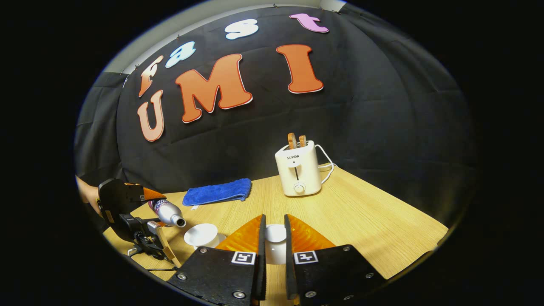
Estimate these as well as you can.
Could you check if the cream toaster at 297,170 is closer to the camera than 900 millimetres? Answer: Yes.
What distance is point 375,100 from the camera at? Answer: About 404 millimetres.
How far from the camera would you say the folded blue cloth at 217,192 is? Answer: Estimated at 557 millimetres.
Can you tell how far point 273,83 is from the camera? Answer: Roughly 505 millimetres from the viewpoint.
Point 298,208 is how far from the camera? Answer: Depth: 343 millimetres.
What's the camera's distance to point 170,93? Answer: The camera is 491 millimetres from point 170,93.
What's the spatial distance between the folded blue cloth at 217,192 and the cream toaster at 297,170? Answer: Best guess: 391 millimetres.
